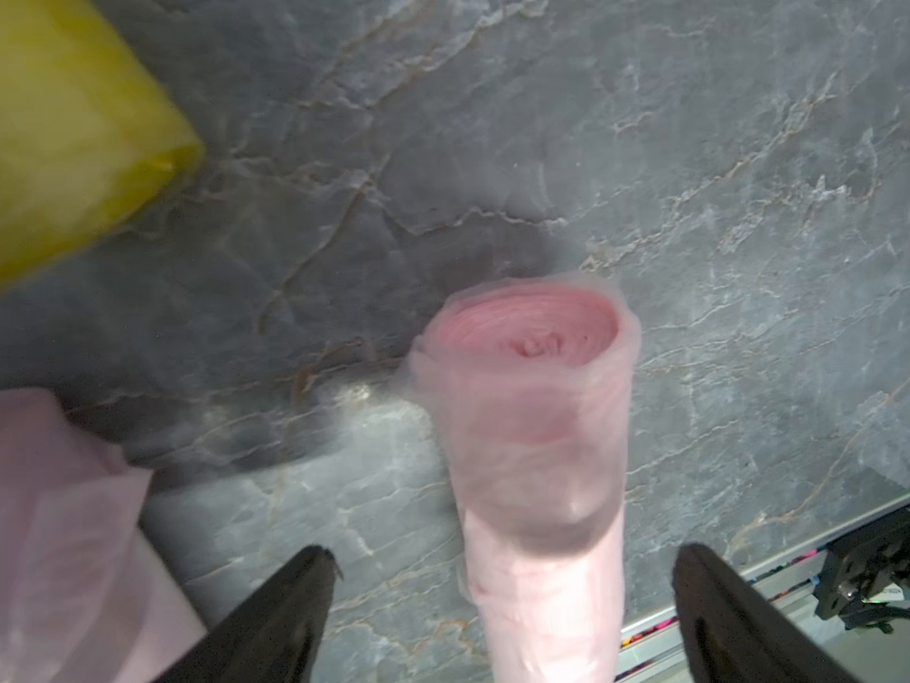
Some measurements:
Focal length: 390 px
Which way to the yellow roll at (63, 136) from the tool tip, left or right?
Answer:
left
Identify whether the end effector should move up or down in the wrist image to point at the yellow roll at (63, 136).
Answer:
up
